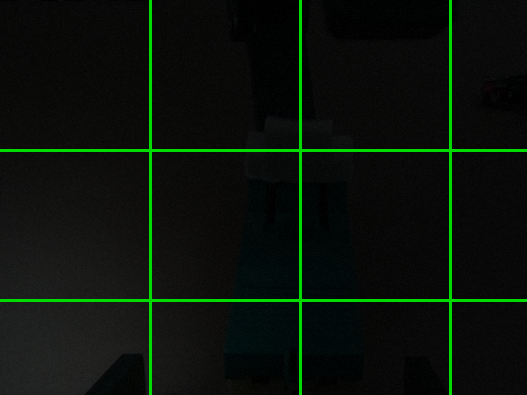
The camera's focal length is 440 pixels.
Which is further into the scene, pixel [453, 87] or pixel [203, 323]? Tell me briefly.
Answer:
Pixel [453, 87] is the farther one.
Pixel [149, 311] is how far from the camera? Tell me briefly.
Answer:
0.184 m or so.
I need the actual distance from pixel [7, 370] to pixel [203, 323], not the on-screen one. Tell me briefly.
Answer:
I get 0.071 m.
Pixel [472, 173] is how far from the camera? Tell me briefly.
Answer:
Roughly 0.261 m from the viewpoint.
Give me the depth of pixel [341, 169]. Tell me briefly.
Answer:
Its depth is about 0.172 m.
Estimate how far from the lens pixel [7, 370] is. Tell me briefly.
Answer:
The camera is 0.165 m from pixel [7, 370].
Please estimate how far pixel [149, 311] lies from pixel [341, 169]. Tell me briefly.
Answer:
I'd say 0.098 m.
